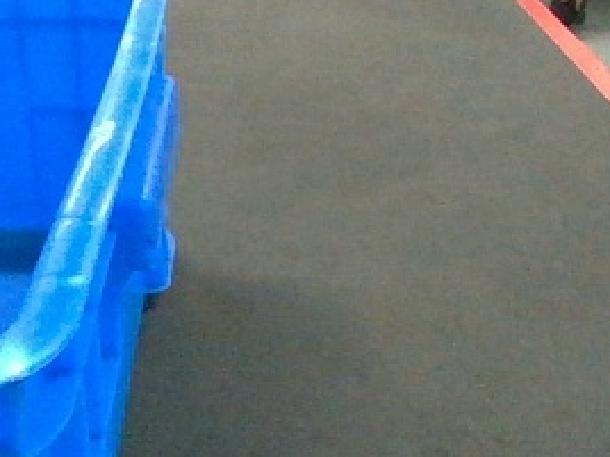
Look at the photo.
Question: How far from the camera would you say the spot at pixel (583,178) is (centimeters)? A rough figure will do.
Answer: 70

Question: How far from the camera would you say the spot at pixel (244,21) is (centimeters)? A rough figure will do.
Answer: 97

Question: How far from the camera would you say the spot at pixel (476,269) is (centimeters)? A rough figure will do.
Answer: 57

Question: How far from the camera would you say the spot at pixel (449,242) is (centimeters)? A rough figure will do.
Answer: 60

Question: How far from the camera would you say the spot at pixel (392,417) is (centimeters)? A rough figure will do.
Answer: 44

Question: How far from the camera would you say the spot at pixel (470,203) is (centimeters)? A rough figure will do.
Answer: 65

